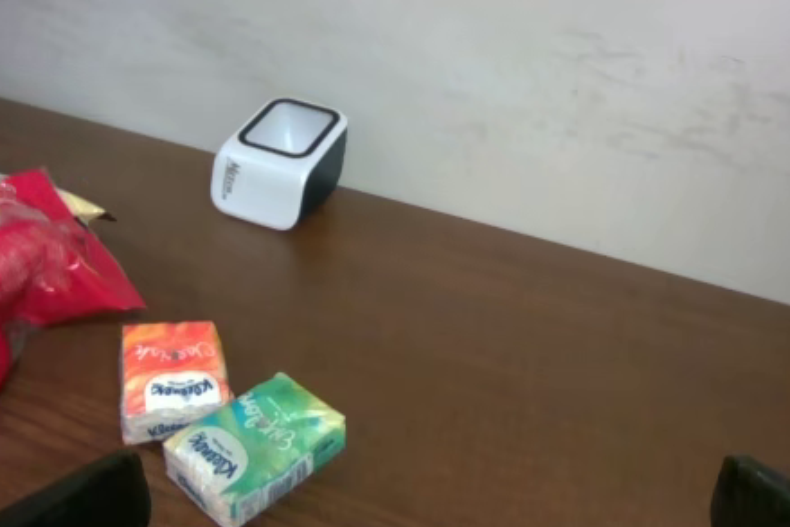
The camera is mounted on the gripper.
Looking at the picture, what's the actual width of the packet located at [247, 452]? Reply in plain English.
Maybe 51 mm.
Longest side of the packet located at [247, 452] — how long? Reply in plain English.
around 74 mm
